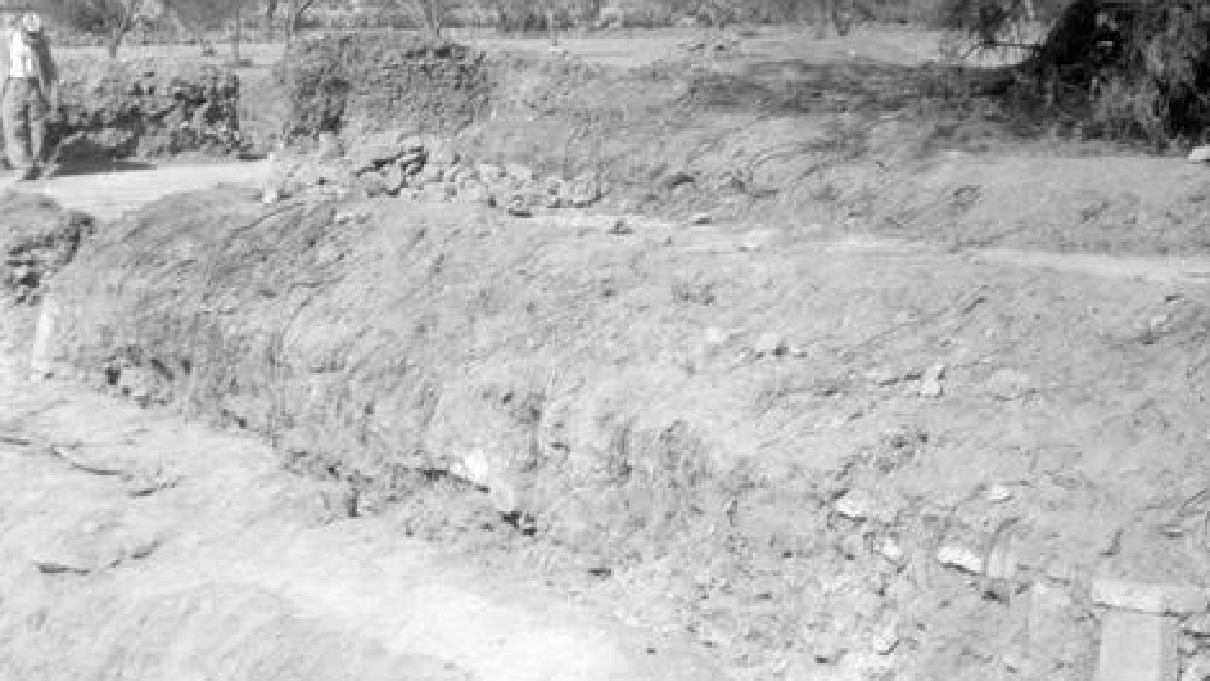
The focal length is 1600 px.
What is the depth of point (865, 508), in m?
5.94
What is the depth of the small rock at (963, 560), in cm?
568.8
